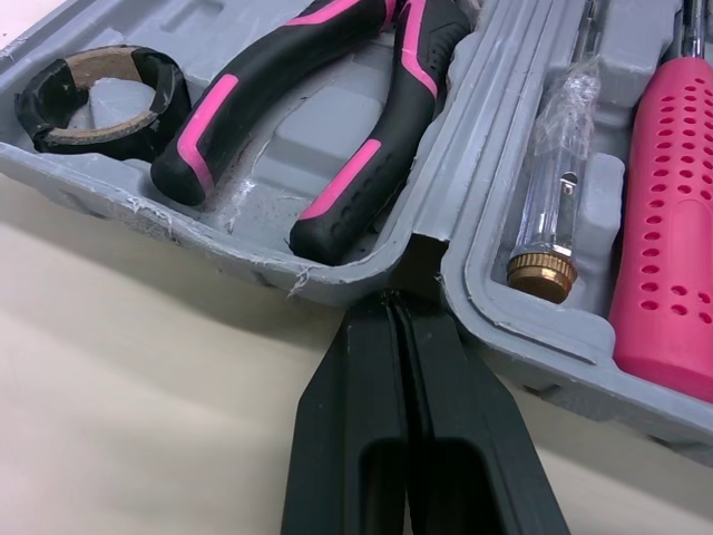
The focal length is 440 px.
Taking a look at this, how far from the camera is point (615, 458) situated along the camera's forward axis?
0.085 meters

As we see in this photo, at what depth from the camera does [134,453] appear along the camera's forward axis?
3.50 inches

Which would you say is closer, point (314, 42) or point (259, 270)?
point (259, 270)

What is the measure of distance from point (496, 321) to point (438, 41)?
88 millimetres

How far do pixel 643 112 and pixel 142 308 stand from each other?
5.39 inches

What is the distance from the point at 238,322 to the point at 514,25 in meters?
0.113

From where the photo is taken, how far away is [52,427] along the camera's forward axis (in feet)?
0.301

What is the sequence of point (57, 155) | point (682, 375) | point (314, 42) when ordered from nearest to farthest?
point (682, 375) < point (57, 155) < point (314, 42)

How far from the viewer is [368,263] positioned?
0.084m

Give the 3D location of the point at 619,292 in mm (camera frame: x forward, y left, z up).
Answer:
(91, -55, -5)

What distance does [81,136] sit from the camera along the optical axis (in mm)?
105

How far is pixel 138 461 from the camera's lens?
8.8 centimetres

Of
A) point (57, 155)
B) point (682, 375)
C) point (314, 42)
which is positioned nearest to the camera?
point (682, 375)

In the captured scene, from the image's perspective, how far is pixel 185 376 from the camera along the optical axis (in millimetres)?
96

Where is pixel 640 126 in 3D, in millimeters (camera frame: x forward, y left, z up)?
(113, -73, 37)

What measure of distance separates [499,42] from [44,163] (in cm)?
11.8

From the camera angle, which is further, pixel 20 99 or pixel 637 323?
pixel 20 99

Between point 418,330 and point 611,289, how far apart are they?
0.054 meters

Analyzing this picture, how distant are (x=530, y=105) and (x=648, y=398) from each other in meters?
0.073

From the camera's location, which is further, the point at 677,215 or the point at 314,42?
the point at 314,42

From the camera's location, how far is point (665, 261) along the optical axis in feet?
0.284

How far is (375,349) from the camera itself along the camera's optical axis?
6.9cm

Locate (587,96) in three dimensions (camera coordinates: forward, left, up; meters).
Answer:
(0.115, -0.061, 0.045)
